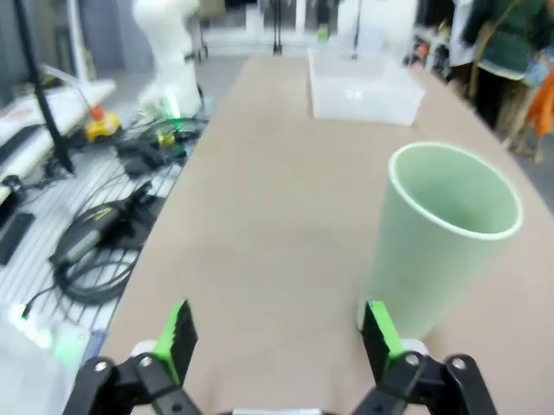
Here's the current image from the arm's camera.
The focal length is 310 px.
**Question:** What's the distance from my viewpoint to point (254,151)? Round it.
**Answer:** ~19in

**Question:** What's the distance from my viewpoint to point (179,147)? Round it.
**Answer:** ~29in

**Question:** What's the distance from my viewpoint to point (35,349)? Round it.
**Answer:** ~12in

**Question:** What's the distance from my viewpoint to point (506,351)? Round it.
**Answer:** ~9in

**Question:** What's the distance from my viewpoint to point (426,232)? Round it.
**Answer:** ~6in

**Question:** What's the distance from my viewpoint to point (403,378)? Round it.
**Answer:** ~3in

